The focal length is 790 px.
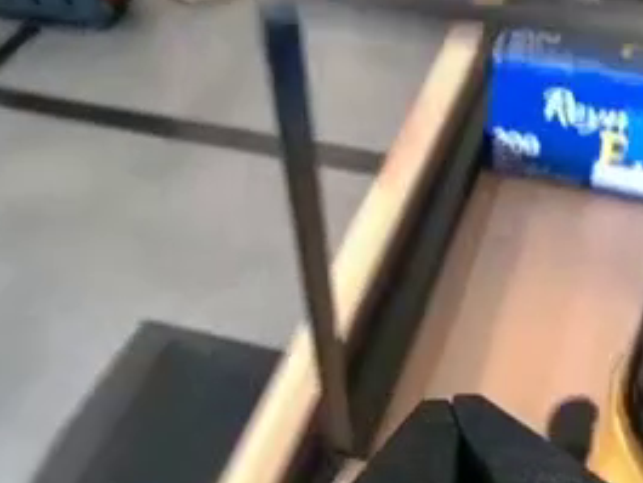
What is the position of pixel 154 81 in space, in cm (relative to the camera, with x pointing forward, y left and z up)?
(186.8, 38.2, 36.6)

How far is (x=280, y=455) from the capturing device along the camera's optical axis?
0.789ft

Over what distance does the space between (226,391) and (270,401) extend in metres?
0.365

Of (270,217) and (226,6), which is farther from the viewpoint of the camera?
(226,6)

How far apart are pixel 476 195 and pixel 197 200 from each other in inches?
49.65

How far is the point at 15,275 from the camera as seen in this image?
4.813 feet

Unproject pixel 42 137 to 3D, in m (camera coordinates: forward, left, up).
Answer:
(1.757, 0.600, 0.222)

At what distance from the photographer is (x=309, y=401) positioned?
0.252 metres

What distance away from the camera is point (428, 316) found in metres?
0.298

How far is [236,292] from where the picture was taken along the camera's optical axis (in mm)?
1379

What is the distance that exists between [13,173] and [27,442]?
673mm

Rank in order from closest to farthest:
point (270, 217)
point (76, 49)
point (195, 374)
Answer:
1. point (195, 374)
2. point (270, 217)
3. point (76, 49)

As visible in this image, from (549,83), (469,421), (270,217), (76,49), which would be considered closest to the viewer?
(469,421)

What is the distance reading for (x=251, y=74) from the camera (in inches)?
72.71

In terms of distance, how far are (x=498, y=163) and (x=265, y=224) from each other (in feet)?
3.812

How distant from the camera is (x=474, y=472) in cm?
8.2

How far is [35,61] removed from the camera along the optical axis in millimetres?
1977

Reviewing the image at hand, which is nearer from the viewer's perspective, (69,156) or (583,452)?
(583,452)

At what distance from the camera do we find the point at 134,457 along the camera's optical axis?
0.595 meters

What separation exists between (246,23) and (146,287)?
0.877 m

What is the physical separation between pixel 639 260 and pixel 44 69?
73.75 inches

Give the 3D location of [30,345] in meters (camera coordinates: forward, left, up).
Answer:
(1.344, 0.487, -0.178)
